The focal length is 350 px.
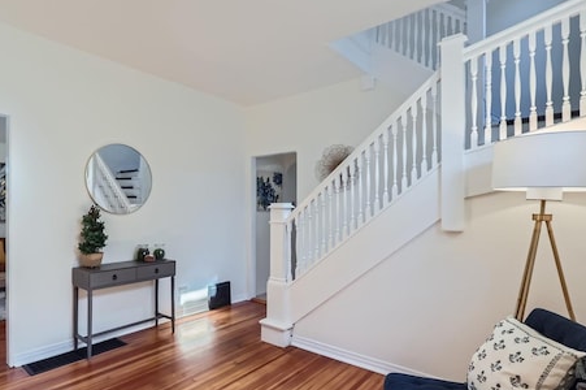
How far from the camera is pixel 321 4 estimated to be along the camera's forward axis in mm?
2720

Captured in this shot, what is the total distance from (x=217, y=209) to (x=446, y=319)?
9.53 ft

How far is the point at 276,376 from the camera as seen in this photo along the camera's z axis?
8.88 ft

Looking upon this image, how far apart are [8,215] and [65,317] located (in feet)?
3.42

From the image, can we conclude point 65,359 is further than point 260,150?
No

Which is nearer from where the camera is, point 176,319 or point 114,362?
point 114,362

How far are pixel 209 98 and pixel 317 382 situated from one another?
348 centimetres

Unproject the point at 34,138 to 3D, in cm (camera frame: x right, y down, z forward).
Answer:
(-222, -48, 277)

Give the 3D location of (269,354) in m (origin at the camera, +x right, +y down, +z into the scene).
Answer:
(-0.23, 1.44, 3.12)

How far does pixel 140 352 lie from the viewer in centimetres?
297

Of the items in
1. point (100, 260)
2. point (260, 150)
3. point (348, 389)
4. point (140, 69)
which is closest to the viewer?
point (348, 389)

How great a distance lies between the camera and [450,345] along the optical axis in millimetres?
2638

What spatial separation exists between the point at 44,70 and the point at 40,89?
170 mm

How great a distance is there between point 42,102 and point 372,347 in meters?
3.49

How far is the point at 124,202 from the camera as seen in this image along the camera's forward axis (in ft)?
11.3

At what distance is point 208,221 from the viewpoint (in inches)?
174

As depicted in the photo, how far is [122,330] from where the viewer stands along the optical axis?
11.1 ft

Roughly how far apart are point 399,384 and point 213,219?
10.4 ft

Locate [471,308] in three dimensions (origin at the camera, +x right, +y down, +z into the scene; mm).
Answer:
(1190, 788, 2577)

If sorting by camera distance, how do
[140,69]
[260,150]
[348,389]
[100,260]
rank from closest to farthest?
[348,389]
[100,260]
[140,69]
[260,150]

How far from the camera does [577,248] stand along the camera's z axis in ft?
7.55

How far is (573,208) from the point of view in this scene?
232cm

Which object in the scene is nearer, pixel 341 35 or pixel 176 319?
pixel 341 35
